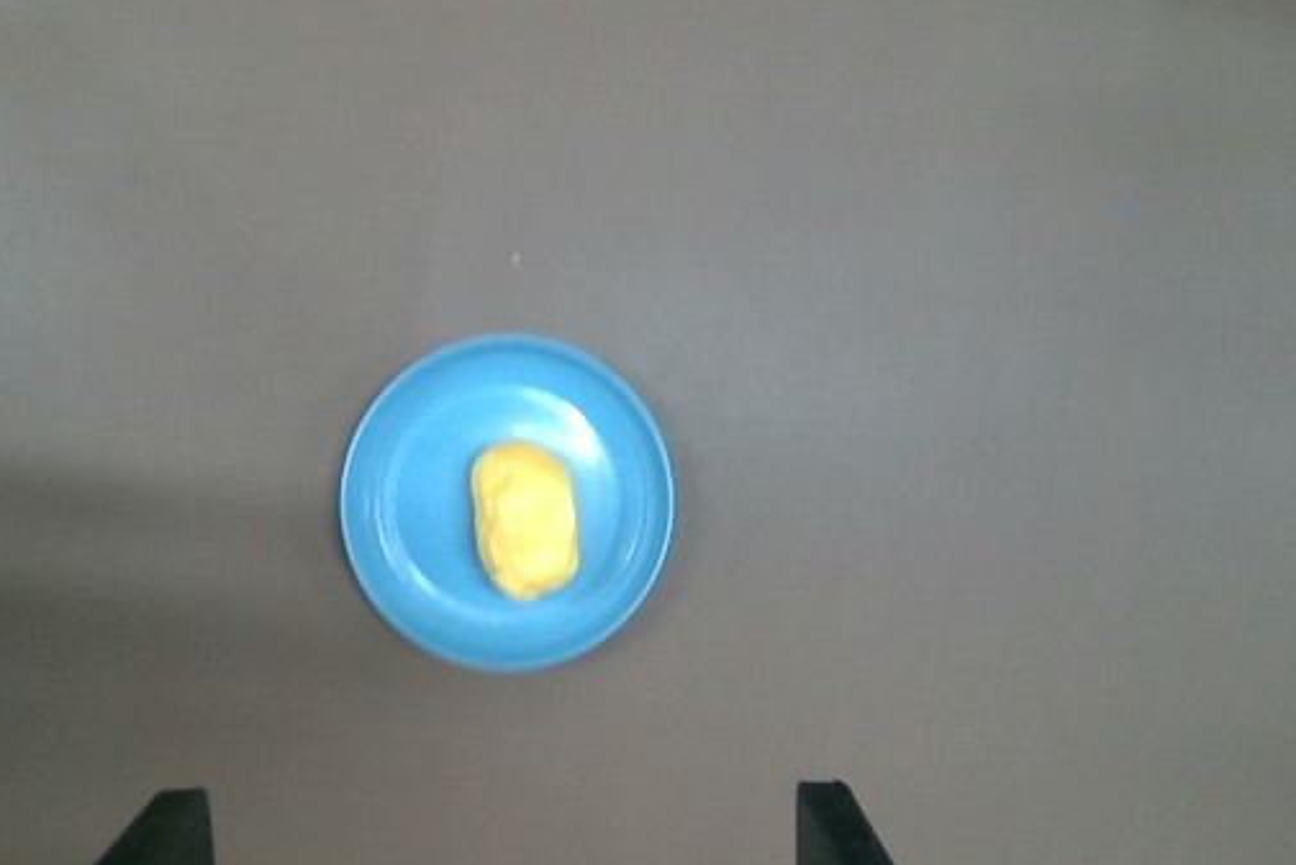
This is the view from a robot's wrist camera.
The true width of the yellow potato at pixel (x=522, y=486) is 5.7 cm.
